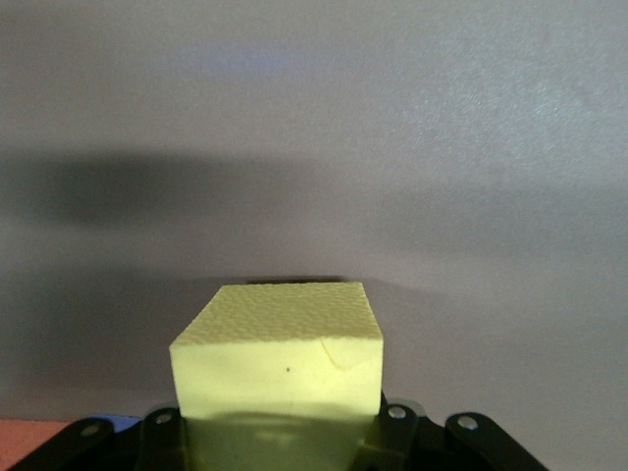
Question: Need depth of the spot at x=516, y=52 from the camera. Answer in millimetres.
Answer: about 153 millimetres

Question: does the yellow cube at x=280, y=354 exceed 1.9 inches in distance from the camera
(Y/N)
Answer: Y

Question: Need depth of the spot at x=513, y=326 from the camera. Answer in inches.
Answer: about 7.1 inches

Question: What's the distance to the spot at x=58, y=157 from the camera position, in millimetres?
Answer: about 170 millimetres

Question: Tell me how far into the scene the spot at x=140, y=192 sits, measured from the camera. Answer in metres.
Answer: about 0.172 metres

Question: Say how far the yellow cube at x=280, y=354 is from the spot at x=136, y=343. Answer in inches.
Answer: about 4.7 inches

